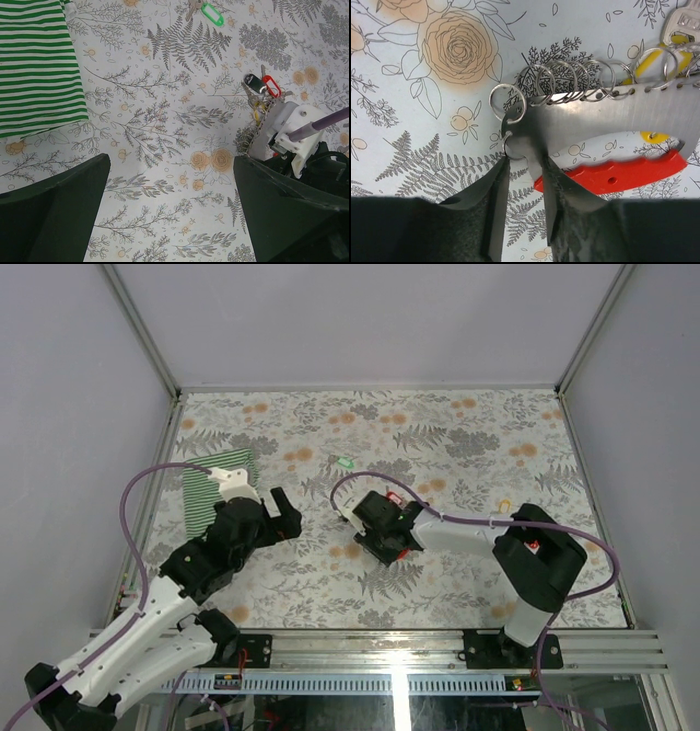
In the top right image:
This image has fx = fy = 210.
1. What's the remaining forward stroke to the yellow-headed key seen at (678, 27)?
About 4.2 centimetres.
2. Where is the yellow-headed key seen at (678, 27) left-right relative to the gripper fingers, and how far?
Right: 8.6 centimetres.
